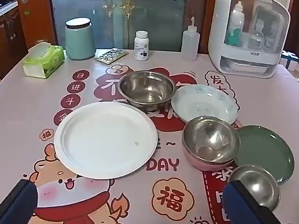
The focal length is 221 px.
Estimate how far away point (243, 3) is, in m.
0.575
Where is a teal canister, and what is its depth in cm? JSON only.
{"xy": [79, 38], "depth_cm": 73.2}
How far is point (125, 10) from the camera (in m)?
0.779
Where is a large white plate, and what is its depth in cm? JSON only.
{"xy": [106, 140], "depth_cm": 49.8}
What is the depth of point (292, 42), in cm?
254.7
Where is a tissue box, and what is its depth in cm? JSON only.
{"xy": [43, 61], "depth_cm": 67.6}
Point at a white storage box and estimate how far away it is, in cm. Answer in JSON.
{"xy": [249, 34], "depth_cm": 63.3}
